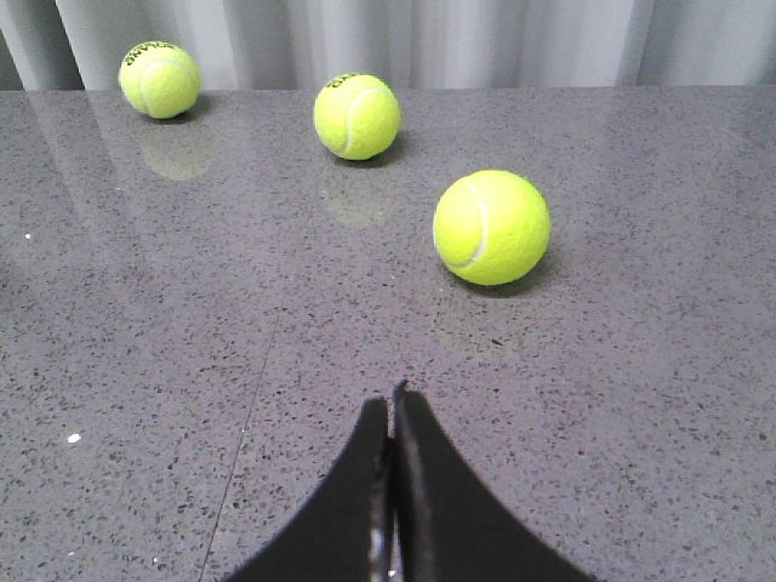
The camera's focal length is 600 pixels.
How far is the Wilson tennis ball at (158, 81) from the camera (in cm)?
52.7
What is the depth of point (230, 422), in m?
0.285
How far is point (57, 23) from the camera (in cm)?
61.5
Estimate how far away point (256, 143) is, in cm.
51.9
